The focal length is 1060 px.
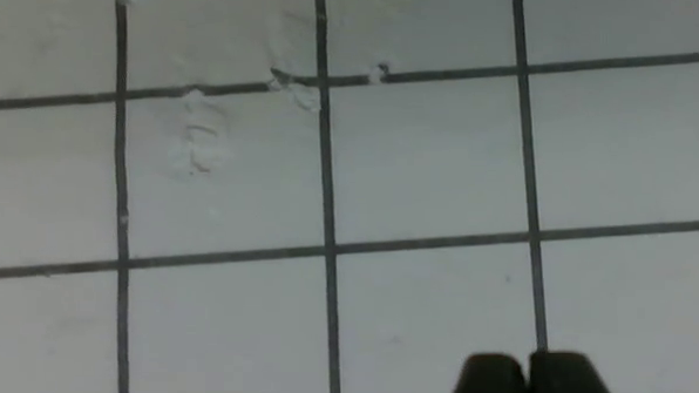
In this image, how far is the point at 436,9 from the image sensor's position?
0.849 feet

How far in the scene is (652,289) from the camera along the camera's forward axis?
24.5cm

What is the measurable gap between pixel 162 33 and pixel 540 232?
104mm

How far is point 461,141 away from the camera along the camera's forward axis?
25.4 cm

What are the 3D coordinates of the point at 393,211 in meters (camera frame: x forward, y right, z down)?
(0.255, 0.010, 0.004)

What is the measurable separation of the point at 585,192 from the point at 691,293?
0.034 meters

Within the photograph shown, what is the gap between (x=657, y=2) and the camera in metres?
0.252

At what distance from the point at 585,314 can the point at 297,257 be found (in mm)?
70

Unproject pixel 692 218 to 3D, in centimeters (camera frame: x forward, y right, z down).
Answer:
(24.5, 8.1, 0.5)

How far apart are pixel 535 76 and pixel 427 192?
0.126 ft

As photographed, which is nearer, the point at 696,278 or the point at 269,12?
the point at 696,278

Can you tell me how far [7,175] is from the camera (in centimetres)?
26.8

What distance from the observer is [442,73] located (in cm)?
25.7

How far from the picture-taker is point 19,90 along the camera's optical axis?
27.0 centimetres

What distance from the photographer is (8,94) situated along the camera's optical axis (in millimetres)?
271

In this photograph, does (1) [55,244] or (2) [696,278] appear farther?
(1) [55,244]

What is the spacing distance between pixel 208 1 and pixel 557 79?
0.288ft

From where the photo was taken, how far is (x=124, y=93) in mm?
267

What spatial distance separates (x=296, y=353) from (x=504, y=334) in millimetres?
49

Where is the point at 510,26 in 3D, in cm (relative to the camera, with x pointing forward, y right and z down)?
(25.6, 3.9, -4.2)
